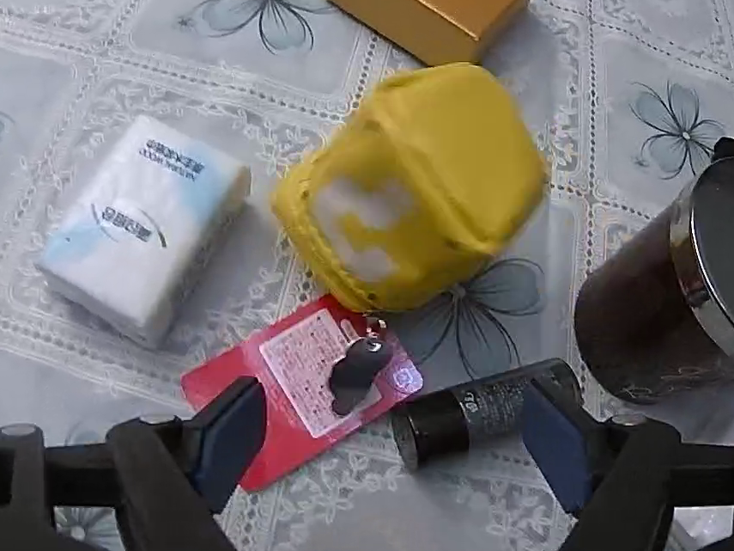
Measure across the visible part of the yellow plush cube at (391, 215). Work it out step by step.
Actual span ≈ 9.6 cm
Opposite edges: (318, 284), (514, 99)
Span in the image = √((514 − 318)² + (284 − 99)²) = 270 px
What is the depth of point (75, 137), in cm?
25.4
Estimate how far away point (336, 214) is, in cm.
21.5
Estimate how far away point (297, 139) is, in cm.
28.3
